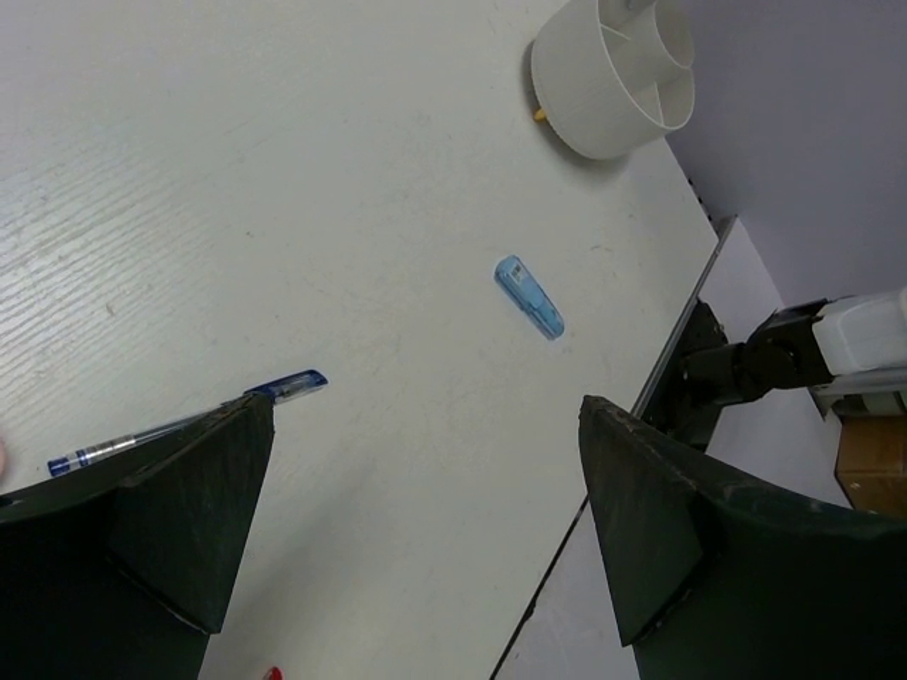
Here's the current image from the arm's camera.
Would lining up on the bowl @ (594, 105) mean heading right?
yes
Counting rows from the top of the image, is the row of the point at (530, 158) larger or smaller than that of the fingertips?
Smaller.
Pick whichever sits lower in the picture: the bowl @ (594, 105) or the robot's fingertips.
The robot's fingertips.
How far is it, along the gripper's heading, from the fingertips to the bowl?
Approx. 15.0 inches.
